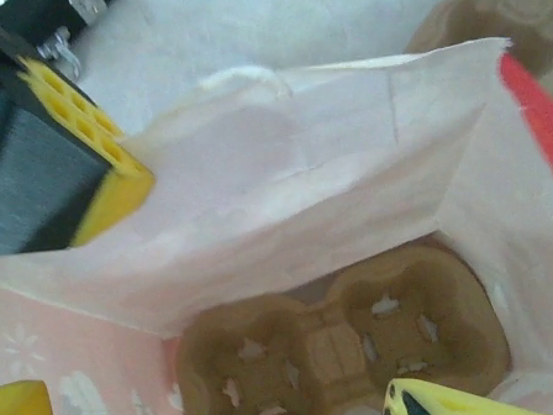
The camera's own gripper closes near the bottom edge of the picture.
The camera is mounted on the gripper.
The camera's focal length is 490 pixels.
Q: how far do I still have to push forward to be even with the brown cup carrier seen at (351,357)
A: 18.8 cm
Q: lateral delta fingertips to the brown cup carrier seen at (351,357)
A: Right by 9.5 cm
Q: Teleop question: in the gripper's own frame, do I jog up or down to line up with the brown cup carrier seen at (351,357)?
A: Down
